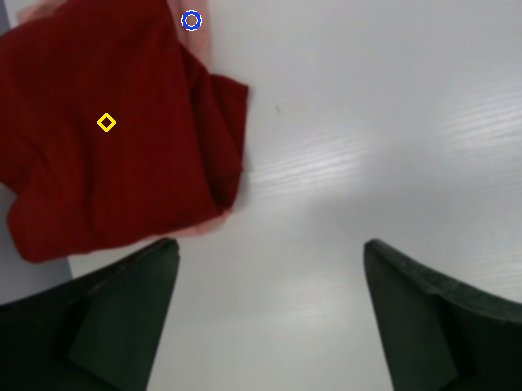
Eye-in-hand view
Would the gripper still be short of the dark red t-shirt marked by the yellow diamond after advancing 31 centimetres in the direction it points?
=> Nope.
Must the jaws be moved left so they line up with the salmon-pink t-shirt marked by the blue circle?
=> Yep.
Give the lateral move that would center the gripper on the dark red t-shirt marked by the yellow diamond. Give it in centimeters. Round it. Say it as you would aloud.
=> Left by fourteen centimetres.
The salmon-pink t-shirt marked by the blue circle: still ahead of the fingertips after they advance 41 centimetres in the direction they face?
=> Nope.
